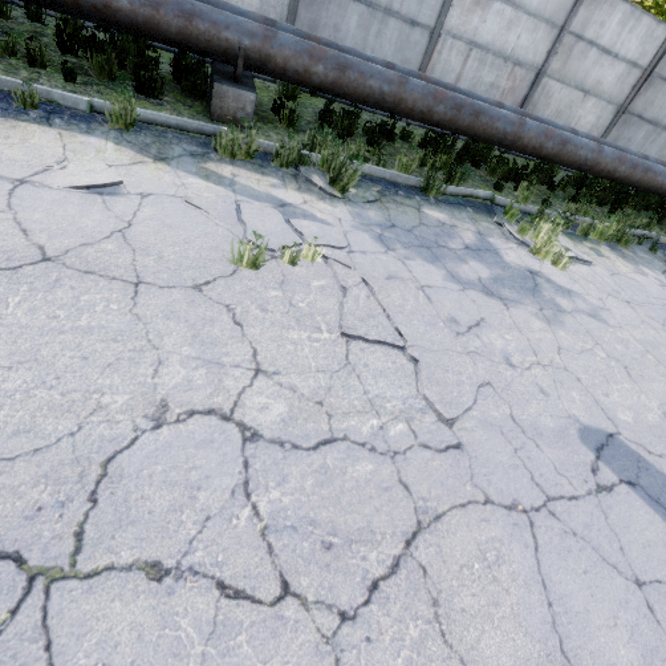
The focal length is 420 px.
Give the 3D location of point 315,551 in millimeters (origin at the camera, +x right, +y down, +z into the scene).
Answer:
(-77, 1088, 2201)

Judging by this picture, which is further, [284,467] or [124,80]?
[124,80]

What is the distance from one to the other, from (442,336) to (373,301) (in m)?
0.70

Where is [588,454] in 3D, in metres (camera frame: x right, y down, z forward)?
(2.03, 0.96, 3.24)

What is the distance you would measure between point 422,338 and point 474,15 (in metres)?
8.30

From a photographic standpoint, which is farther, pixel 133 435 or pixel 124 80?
pixel 124 80

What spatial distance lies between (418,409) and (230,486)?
1.42 meters

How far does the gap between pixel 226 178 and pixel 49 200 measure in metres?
1.78

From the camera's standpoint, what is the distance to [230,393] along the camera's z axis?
9.05 ft

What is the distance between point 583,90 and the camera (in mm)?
9741

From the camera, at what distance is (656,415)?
3.87 m

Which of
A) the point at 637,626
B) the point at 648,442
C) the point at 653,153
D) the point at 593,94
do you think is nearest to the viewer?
the point at 637,626

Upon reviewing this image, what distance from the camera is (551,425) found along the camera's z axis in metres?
3.36

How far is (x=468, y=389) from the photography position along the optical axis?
3.35 metres

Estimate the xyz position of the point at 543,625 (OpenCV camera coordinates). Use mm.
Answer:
(1114, 1532, 2215)

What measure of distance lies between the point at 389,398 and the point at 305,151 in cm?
414

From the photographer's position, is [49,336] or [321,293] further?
[321,293]

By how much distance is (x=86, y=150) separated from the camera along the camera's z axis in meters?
4.43

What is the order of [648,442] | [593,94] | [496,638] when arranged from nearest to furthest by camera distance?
1. [496,638]
2. [648,442]
3. [593,94]

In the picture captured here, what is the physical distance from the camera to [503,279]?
5.07 meters

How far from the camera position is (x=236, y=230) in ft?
13.6

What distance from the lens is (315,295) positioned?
12.3ft

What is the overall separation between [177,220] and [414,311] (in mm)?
2336
